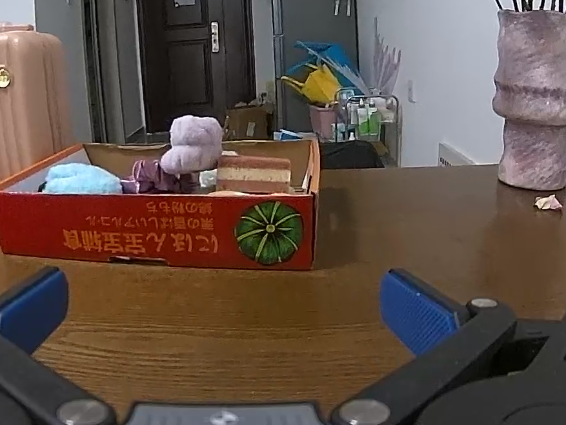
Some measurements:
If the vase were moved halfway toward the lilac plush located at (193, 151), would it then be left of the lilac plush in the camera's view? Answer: no
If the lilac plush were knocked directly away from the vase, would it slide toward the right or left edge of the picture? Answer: left
